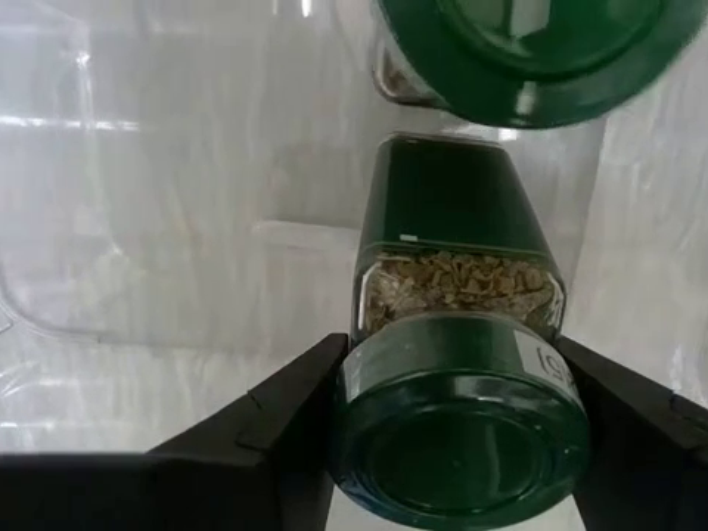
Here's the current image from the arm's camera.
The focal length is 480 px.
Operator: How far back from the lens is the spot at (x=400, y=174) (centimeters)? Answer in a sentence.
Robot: The camera is separated from the spot at (x=400, y=174) by 12.4 centimeters.
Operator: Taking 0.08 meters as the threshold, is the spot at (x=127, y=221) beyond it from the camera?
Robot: yes
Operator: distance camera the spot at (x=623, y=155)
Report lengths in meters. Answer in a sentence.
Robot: The range from the camera to the spot at (x=623, y=155) is 0.163 meters.
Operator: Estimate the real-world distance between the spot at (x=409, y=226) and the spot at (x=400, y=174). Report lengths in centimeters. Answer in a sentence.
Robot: The direct distance between the spot at (x=409, y=226) and the spot at (x=400, y=174) works out to 2.9 centimeters.
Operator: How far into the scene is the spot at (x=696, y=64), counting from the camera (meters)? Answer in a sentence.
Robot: The estimated depth of the spot at (x=696, y=64) from the camera is 0.151 meters.
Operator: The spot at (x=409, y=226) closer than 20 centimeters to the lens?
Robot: yes
